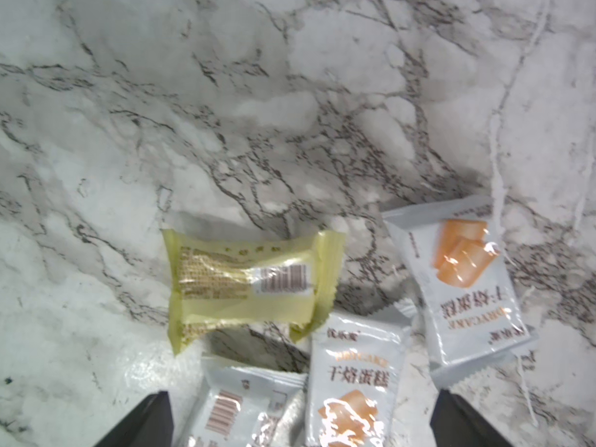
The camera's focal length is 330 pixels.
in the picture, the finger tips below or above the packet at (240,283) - Below.
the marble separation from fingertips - 15.8 centimetres.
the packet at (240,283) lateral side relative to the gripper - Left.
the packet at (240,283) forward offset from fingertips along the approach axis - 5.7 centimetres.
